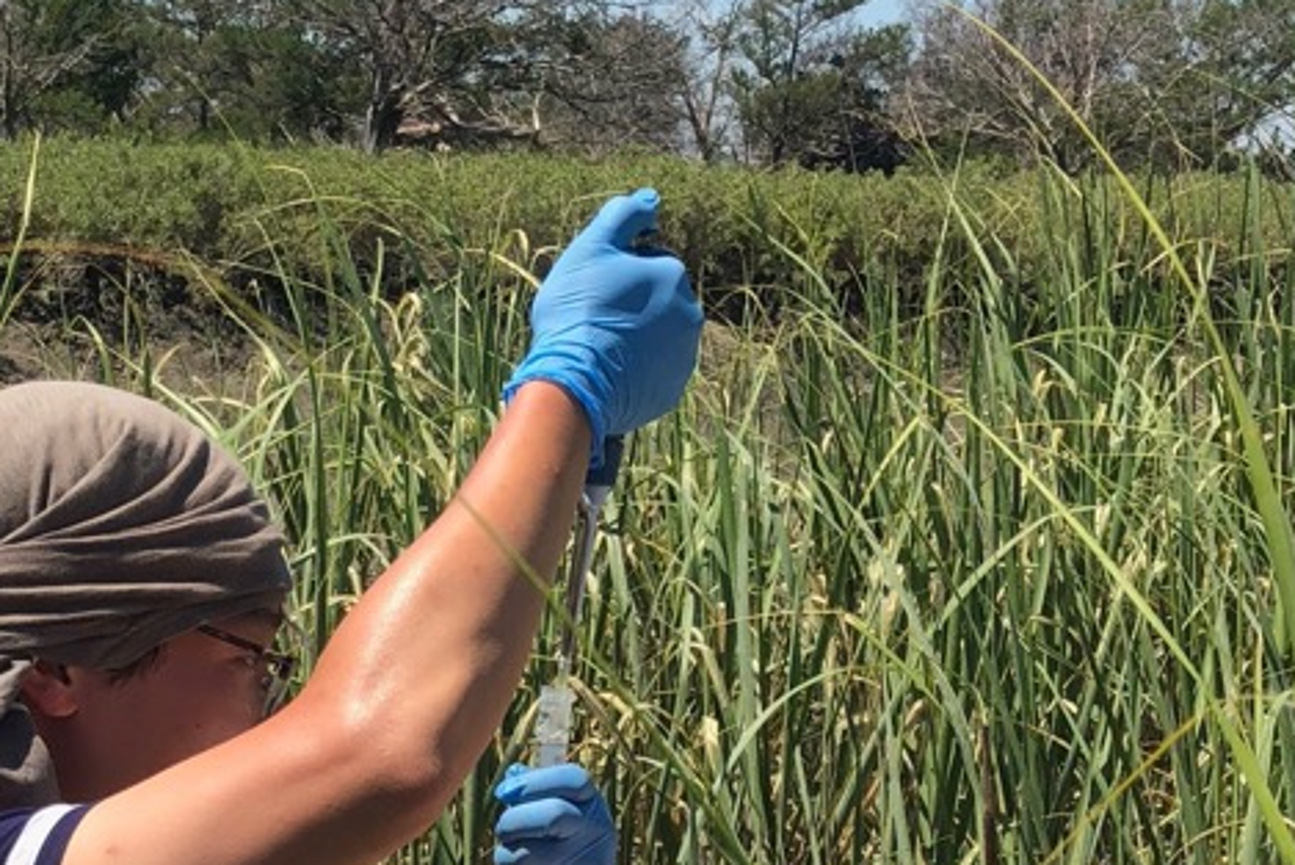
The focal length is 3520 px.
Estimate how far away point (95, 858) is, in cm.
174.7
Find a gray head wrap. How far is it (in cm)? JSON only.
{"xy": [28, 581], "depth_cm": 192.5}
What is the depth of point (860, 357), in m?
2.96
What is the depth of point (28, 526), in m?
1.93
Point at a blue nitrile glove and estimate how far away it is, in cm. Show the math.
Position in the image: (614, 321)
Edge pixels: (597, 476), (628, 197)
Span in pixels = √((628 − 597)² + (476 − 197)²) = 281 px
True span ≈ 16.2 cm
Depth = focal length × true span / span in pixels = 3520 × 16.2 / 281 = 202.9 cm
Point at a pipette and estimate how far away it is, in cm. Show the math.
Position in the image: (570, 617)
Edge pixels: (545, 761), (614, 438)
Span in pixels = √((614 − 545)² + (761 − 438)²) = 330 px
True span ≈ 20.9 cm
Depth = focal length × true span / span in pixels = 3520 × 20.9 / 330 = 222.9 cm
